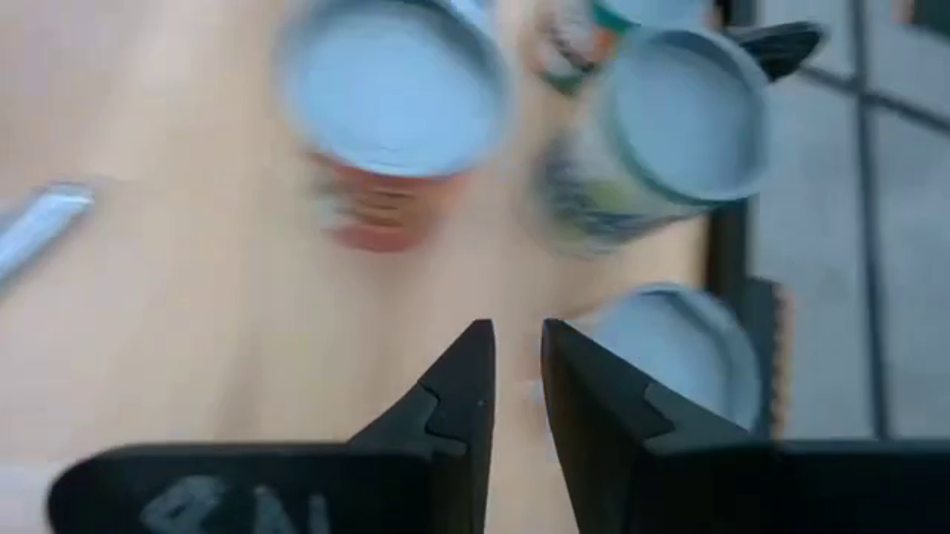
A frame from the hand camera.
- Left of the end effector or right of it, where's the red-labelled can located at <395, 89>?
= left
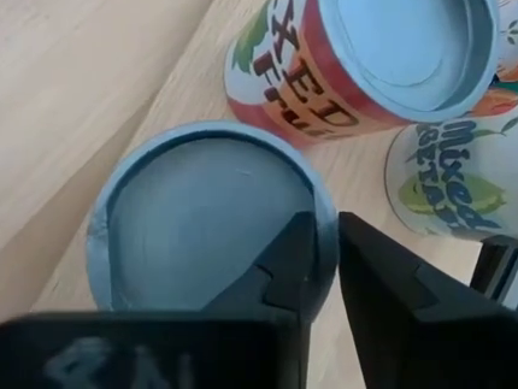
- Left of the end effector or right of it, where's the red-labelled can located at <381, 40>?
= right
